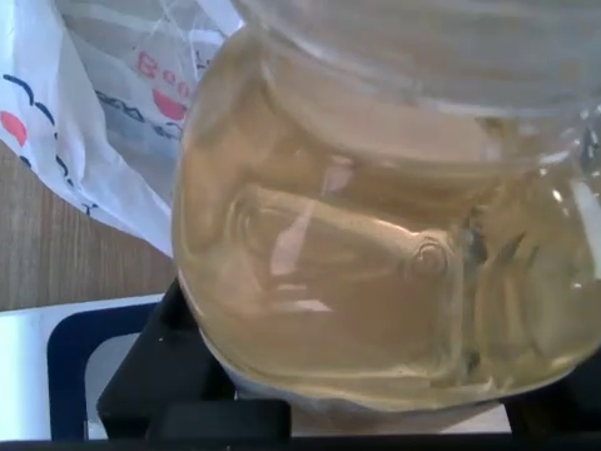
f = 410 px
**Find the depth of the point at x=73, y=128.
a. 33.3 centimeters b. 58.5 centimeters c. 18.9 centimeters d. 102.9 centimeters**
c. 18.9 centimeters

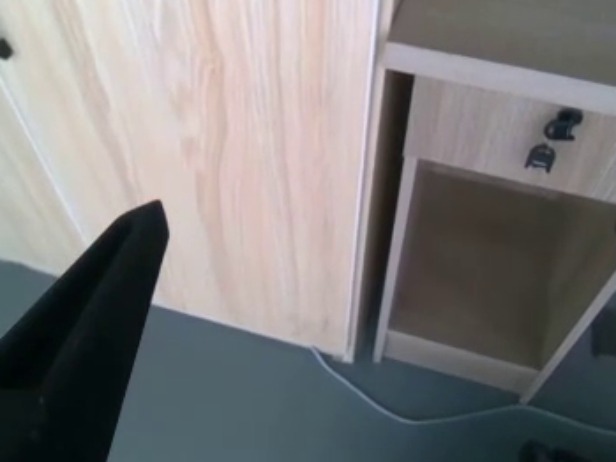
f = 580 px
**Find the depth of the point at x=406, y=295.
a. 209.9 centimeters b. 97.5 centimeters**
b. 97.5 centimeters

